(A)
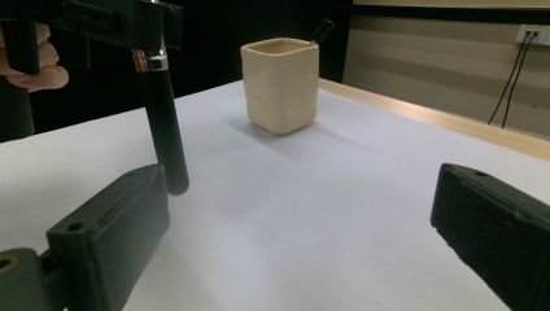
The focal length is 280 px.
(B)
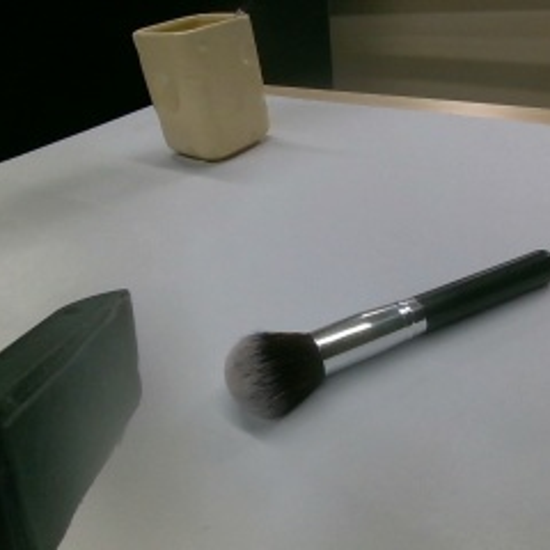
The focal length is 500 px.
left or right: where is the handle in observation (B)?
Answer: Right.
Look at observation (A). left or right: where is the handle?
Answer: Left.
